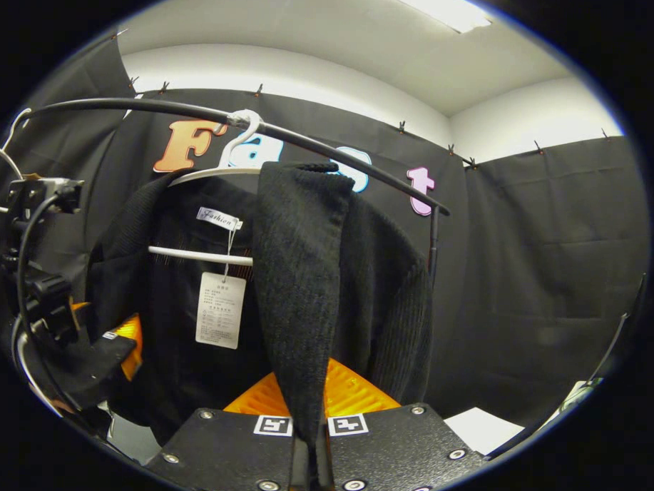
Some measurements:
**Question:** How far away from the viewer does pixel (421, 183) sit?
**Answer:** 113.1 cm from the camera.

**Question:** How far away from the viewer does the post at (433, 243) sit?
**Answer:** 47.6 cm from the camera.

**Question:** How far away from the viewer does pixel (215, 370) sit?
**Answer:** 18.4 cm from the camera.

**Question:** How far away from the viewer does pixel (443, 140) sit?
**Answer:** 194.8 cm from the camera.

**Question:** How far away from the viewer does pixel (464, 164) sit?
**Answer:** 129.6 cm from the camera.

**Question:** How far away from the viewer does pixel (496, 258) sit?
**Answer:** 99.9 cm from the camera.

